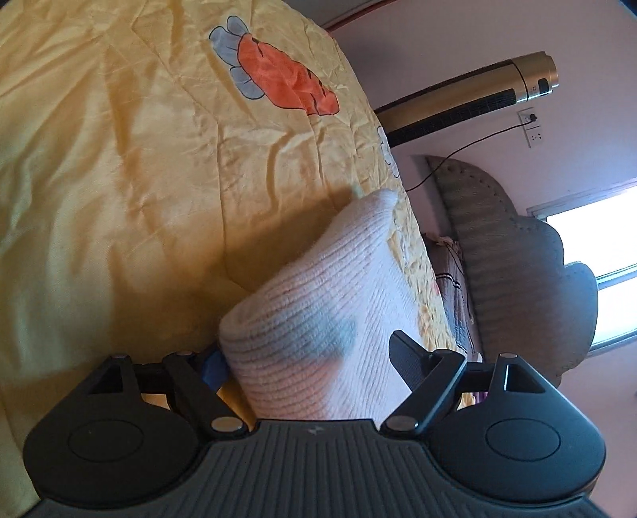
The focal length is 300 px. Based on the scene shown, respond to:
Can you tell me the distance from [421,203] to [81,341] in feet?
4.398

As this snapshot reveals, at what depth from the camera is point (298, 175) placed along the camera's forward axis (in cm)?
23.2

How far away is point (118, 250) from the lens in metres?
0.103

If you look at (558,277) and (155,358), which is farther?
(558,277)

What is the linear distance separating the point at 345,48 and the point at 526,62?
81.6 centimetres

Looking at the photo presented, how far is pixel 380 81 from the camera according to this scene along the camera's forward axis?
1.086m

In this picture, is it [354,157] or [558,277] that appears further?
[558,277]

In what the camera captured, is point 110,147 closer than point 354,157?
Yes

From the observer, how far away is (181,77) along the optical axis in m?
0.143

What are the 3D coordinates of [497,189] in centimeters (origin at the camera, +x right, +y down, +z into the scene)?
(79.0, -33.1, 109.3)

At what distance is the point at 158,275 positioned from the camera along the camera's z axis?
0.117 meters

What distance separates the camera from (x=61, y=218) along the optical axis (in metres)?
0.081

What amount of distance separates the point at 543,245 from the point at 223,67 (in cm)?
146.9

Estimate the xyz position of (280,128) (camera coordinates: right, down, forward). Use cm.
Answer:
(-2.8, -11.1, 22.4)

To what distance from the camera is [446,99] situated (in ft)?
2.172

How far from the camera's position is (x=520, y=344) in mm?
1367

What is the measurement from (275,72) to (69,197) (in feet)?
0.734

